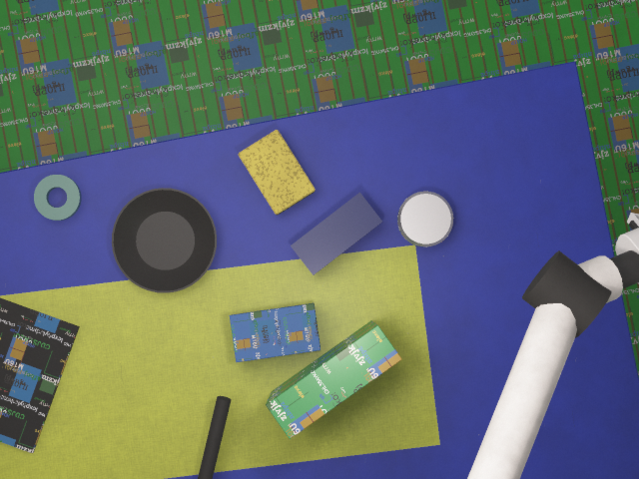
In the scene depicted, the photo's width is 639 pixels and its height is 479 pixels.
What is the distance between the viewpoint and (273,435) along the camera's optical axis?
2.608 m

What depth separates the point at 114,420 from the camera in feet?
8.557

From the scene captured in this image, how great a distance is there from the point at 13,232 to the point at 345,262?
20.34 inches

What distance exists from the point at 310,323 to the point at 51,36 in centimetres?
121.4

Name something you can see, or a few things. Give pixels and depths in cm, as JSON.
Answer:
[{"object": "can", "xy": [425, 219], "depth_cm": 258.1}, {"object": "box", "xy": [275, 332], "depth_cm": 253.8}]

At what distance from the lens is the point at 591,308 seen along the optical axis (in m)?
2.223

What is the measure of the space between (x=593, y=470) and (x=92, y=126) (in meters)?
1.376

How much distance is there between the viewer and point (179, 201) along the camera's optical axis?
8.536 feet

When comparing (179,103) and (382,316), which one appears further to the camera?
(179,103)

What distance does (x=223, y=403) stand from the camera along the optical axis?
253.5cm

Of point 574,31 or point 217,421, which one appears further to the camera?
point 574,31

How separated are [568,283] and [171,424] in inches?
28.07

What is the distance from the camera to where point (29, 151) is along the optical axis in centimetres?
347.5

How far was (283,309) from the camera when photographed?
8.328 ft

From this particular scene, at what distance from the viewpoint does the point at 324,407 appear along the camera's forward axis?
2.312 meters

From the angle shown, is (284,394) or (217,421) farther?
(217,421)

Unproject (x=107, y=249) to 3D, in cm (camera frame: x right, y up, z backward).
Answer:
(-32.8, -1.6, -261.5)

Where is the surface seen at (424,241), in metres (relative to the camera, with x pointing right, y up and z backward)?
(0.161, -0.004, -2.580)
